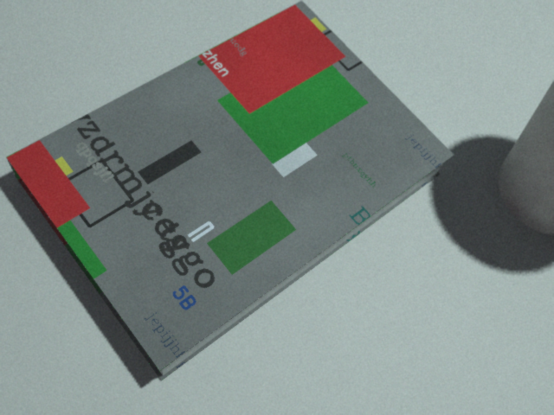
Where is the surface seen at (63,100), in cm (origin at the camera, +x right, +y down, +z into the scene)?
(-12.5, -6.2, 37.3)

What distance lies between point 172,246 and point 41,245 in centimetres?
7.3

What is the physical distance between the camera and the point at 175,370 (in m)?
0.31

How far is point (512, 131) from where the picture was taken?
1.334ft

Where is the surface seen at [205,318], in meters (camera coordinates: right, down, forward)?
(-0.034, 0.053, 0.303)

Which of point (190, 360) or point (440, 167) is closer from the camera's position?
point (190, 360)

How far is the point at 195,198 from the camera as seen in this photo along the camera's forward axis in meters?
0.33

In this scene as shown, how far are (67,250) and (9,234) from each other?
3.2 centimetres

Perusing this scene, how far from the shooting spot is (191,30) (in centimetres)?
40.8

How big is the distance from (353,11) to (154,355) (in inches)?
10.58

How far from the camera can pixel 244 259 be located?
0.32 metres

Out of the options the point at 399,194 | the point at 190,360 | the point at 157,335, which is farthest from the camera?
the point at 399,194

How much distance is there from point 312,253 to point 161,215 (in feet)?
0.26

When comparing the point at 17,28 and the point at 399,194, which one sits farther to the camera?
the point at 17,28

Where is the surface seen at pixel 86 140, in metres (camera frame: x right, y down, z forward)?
(-0.100, -0.035, 0.337)

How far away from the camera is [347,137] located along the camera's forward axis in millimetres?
360

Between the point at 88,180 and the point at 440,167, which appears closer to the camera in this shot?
the point at 88,180

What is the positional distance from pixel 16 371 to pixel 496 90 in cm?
33.1

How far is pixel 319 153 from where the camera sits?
1.157 ft

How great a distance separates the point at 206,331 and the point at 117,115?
129 millimetres

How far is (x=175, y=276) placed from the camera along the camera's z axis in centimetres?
31.1

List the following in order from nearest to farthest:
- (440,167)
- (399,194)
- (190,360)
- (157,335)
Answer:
1. (157,335)
2. (190,360)
3. (399,194)
4. (440,167)

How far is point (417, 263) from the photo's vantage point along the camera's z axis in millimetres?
357
